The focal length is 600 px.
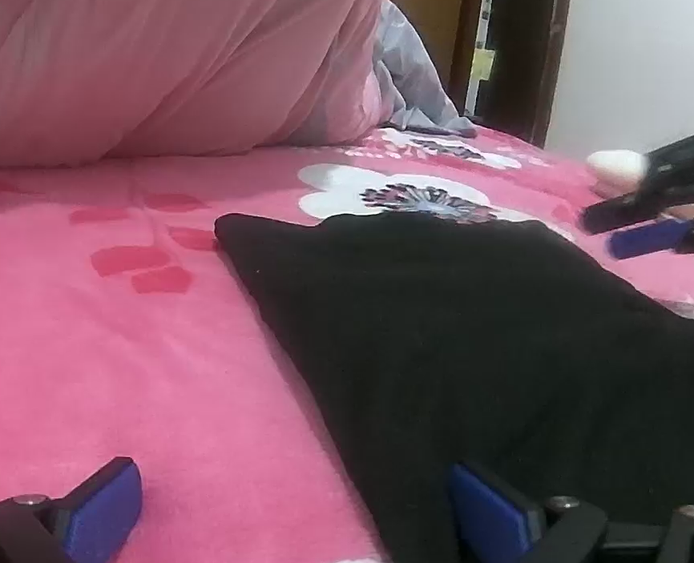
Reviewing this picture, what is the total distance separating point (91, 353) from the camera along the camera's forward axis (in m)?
0.21

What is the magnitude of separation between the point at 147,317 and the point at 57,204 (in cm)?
20.3

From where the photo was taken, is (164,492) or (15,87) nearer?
(164,492)

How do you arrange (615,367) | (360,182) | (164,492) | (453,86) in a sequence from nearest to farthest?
(164,492), (615,367), (360,182), (453,86)

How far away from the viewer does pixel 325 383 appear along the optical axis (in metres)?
0.20

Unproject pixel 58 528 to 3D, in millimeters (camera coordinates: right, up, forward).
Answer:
(-51, -43, 91)

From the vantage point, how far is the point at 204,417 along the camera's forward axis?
0.604 feet

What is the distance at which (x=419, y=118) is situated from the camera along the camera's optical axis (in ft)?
3.46

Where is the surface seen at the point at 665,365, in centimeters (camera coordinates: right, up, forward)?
(13.5, -3.2, 22.6)

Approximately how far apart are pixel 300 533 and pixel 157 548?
0.04 metres

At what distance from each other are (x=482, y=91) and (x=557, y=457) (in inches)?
131.33

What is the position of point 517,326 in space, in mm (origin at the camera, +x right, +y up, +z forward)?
(72, -18, 247)

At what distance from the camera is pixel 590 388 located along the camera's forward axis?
0.21 meters

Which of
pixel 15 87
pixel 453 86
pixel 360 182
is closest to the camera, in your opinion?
pixel 15 87

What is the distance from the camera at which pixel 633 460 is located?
0.17 m

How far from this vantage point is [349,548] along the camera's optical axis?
0.14 m

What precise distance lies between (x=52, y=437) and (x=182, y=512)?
0.166 feet

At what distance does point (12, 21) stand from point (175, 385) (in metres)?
0.33

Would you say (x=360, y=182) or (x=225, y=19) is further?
(x=360, y=182)

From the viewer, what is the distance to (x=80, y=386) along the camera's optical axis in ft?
0.62

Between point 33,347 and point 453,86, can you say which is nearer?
point 33,347

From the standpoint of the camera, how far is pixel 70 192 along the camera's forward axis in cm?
41.8

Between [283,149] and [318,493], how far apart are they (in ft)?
1.77
